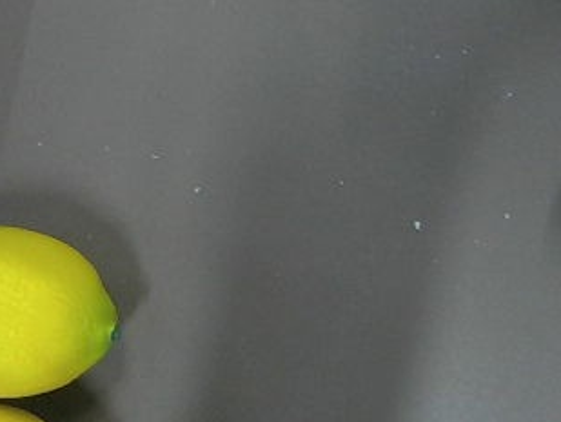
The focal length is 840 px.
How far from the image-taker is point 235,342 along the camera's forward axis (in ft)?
1.214

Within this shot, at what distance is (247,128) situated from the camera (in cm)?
36.7

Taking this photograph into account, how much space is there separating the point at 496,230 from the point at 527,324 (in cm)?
4.0

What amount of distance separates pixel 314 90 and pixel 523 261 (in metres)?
0.113

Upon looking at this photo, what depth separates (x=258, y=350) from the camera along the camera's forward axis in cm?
36.8

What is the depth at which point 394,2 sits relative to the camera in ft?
1.148

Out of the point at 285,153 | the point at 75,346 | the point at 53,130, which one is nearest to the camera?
the point at 75,346

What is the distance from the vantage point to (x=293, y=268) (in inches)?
14.30

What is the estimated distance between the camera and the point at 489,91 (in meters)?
0.341

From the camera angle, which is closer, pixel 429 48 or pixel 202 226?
pixel 429 48

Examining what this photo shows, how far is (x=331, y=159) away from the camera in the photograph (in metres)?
0.358

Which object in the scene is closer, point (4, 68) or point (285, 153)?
point (285, 153)

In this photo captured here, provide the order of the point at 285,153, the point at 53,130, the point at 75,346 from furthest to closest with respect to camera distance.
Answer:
the point at 53,130, the point at 285,153, the point at 75,346

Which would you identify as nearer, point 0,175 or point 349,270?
point 349,270

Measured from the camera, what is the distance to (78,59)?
1.264 feet

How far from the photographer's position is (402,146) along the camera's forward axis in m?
0.351

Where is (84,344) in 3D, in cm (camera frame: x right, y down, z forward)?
(-7.7, 5.2, 34.3)

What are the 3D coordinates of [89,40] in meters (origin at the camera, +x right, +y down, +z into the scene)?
(-0.086, -0.077, 0.384)

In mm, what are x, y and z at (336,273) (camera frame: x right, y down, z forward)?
(24, 26, 359)

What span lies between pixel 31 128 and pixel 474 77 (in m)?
0.201

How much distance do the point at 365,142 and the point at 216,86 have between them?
0.233 ft

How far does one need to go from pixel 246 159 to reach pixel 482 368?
0.435 ft

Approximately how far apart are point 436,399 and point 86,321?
145 millimetres
